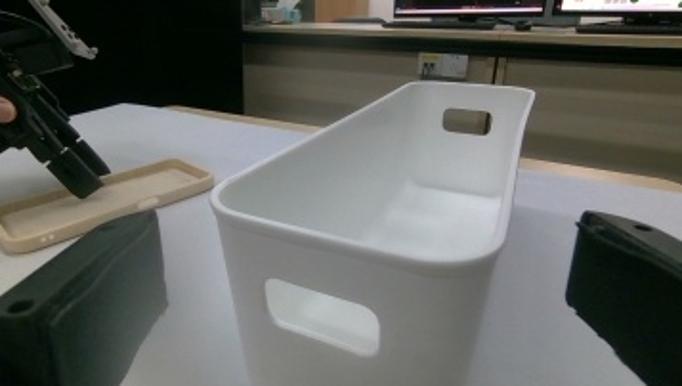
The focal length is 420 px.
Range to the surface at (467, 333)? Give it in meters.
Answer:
About 0.120 m.
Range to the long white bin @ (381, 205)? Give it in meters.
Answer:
About 0.330 m.
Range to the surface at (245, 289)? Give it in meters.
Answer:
About 0.147 m.
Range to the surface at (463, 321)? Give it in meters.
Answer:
About 0.117 m.
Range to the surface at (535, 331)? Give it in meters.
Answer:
About 0.226 m.
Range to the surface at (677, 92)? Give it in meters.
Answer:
About 1.252 m.
